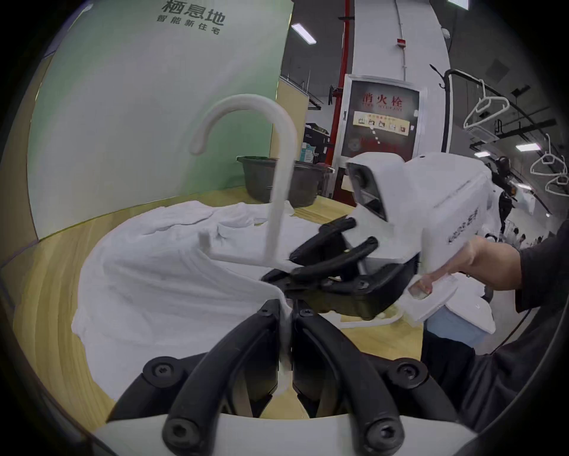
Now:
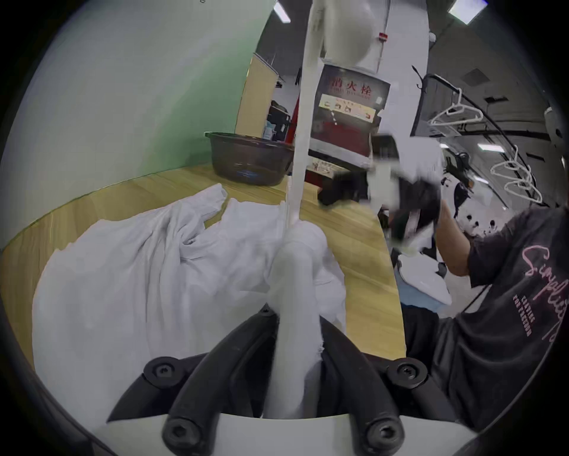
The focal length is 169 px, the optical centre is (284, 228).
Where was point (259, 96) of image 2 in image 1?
[291, 119]
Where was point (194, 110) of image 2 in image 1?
[227, 137]
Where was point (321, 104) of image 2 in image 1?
[355, 122]
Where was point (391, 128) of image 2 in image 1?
[426, 139]
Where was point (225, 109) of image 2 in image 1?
[258, 134]
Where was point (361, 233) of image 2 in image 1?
hidden
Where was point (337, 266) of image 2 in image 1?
hidden
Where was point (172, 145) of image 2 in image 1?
[209, 169]
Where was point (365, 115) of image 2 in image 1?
[400, 128]
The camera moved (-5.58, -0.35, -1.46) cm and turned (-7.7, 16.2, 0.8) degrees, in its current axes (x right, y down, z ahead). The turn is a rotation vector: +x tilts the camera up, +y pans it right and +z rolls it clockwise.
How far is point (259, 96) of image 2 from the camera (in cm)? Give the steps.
Same point in image 1: (291, 119)
Lens distortion: too large to triangulate
Depth by eye ~ 83.9 cm
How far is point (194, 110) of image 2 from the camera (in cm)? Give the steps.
Same point in image 1: (227, 137)
Lens distortion: too large to triangulate
Depth by eye ~ 50.4 cm
